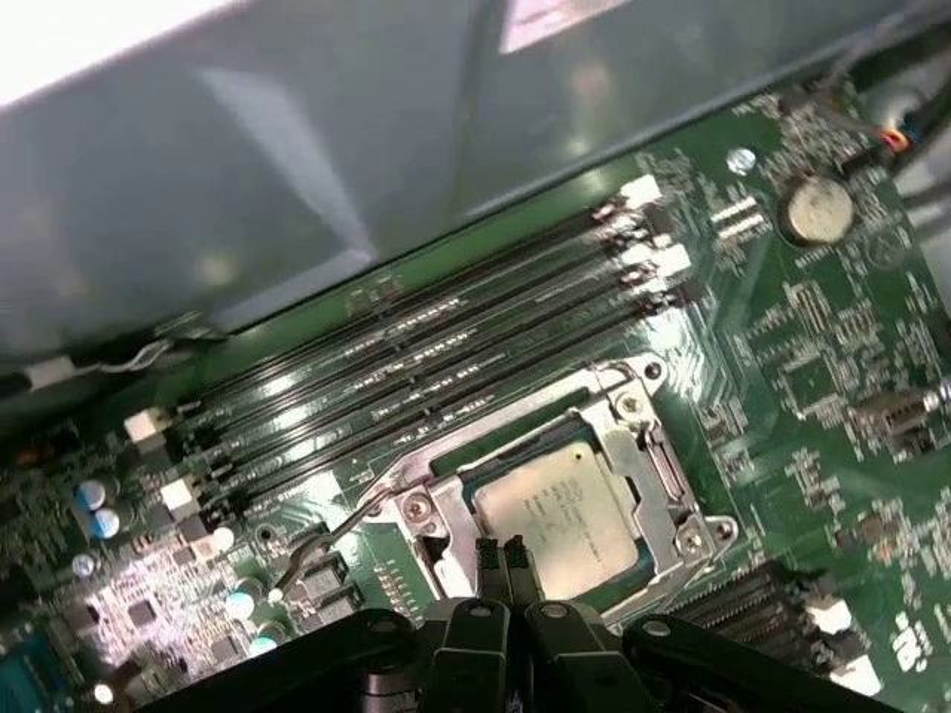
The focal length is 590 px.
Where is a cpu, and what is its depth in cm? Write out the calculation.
Pixel: (568, 513)
Opposite edges: (527, 463), (591, 589)
Size in the image = sqrt((591 - 527)^2 + (589 - 463)^2) = 141 px
Actual size ≈ 4.4 cm
Distance from the camera = focal length * actual size / size in the image = 590 * 4.4 / 141 = 18.4 cm
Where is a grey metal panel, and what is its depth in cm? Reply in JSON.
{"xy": [299, 178], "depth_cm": 9.1}
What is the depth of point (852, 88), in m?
0.185
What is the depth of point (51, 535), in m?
0.174
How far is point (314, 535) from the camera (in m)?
0.176
